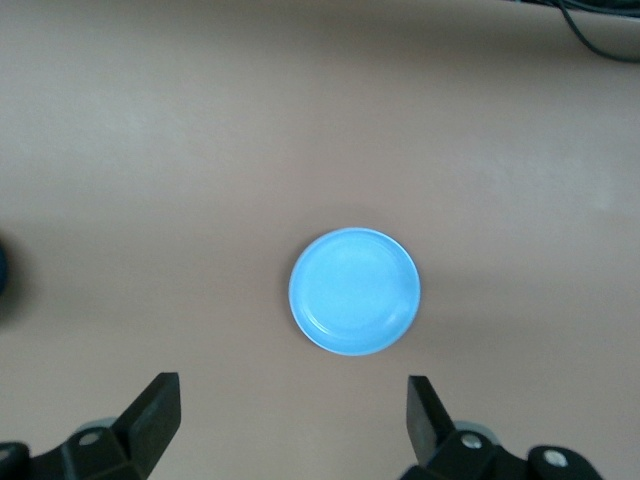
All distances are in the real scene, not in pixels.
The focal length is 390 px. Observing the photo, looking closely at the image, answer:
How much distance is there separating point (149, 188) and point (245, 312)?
0.24 metres

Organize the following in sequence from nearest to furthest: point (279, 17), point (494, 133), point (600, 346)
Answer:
point (279, 17) < point (494, 133) < point (600, 346)

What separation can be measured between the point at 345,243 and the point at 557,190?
1.125 feet

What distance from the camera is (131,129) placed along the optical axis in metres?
0.56

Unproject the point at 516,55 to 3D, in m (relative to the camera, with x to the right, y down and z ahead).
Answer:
(0.289, -0.277, 0.570)

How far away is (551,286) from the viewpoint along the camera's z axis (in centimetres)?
62.1

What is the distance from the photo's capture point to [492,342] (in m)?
0.63

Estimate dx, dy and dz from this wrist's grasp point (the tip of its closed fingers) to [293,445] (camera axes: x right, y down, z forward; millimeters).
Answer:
(-37, 278, 473)

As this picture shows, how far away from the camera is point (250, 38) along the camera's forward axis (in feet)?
1.80

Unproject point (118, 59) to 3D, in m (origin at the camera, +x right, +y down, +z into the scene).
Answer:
(-0.290, -0.259, 0.545)

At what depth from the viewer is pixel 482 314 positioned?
621 mm

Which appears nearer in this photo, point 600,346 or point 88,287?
point 88,287

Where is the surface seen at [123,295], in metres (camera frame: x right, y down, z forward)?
(-0.305, 0.083, 0.591)

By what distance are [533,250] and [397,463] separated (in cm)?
42.0

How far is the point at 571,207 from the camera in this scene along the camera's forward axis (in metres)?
0.60

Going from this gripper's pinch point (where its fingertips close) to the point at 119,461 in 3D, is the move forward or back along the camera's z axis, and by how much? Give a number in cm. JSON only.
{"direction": "back", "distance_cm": 6.7}

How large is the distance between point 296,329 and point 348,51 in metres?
0.42

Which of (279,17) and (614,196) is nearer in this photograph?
(279,17)

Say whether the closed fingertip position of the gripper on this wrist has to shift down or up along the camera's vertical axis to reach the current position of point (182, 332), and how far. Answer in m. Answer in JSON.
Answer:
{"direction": "down", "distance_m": 0.082}

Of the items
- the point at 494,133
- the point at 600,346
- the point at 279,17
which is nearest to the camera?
the point at 279,17

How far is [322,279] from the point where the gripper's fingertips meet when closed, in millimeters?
431

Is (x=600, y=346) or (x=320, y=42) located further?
(x=600, y=346)

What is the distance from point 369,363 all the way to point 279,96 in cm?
43.5

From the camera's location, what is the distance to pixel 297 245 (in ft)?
1.94

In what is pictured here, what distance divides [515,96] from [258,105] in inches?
15.14

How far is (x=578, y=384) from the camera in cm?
64.5

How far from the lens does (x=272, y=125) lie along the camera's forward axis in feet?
1.86
